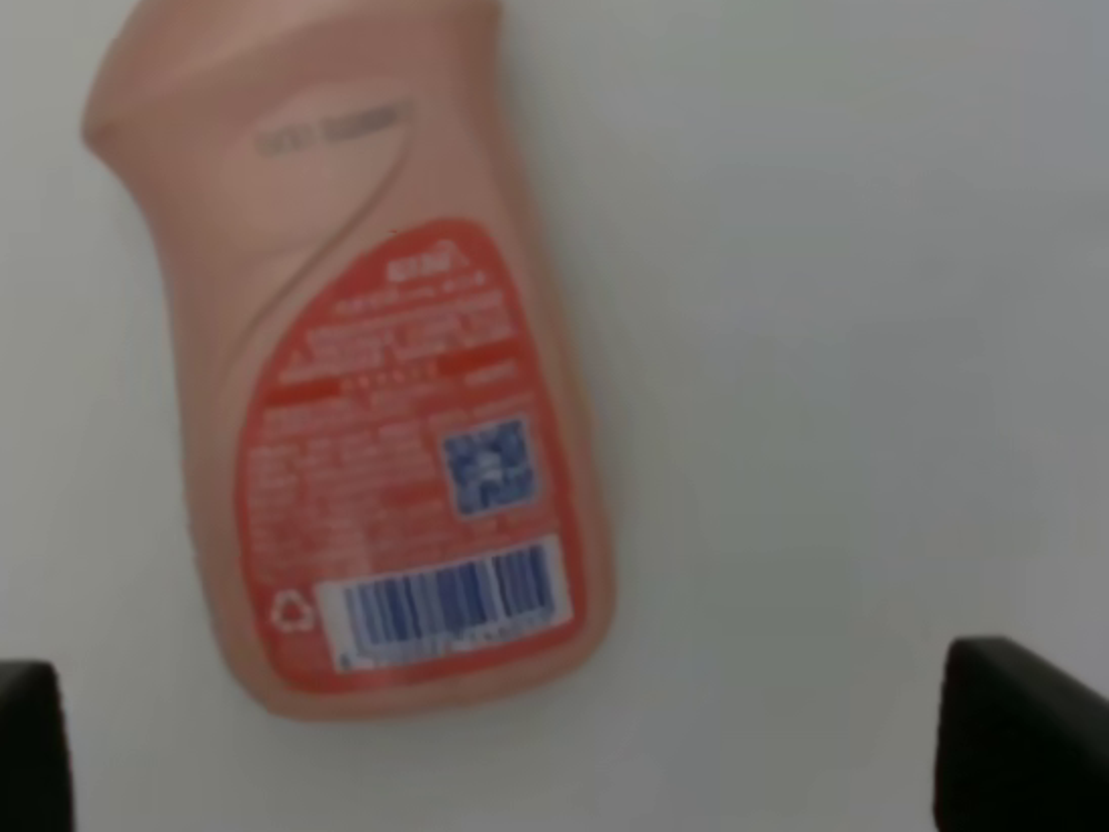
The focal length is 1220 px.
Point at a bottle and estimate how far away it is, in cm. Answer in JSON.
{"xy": [371, 375], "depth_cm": 14.8}
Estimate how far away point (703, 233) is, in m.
0.175
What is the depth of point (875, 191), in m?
0.172
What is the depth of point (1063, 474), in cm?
18.3
